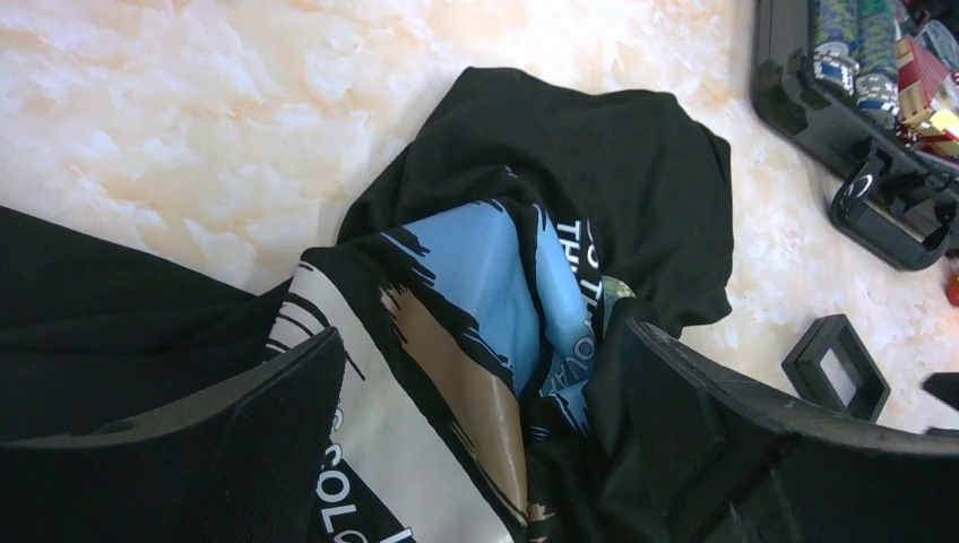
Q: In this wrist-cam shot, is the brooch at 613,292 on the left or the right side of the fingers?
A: Right
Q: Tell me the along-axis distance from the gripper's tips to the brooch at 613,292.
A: Approximately 2.7 in
